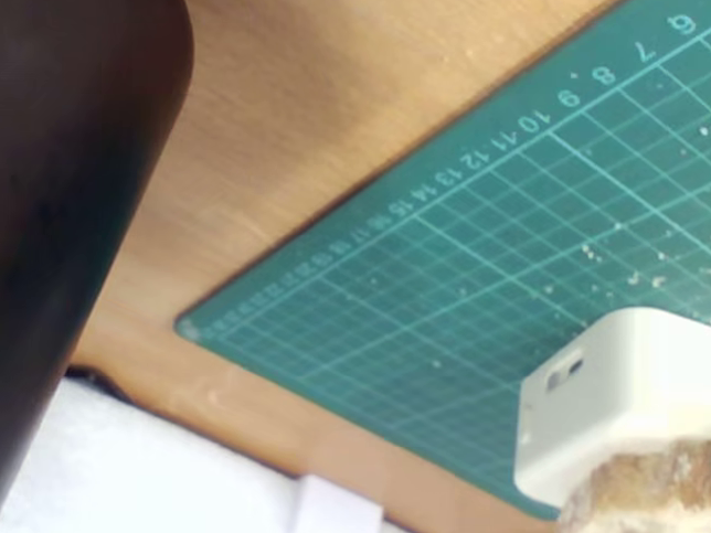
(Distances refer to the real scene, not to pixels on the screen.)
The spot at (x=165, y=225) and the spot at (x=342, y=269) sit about 0.091m from each other.
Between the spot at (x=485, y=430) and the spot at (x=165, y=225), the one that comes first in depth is the spot at (x=165, y=225).
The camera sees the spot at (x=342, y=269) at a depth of 0.396m.
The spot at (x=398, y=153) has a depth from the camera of 0.329m.
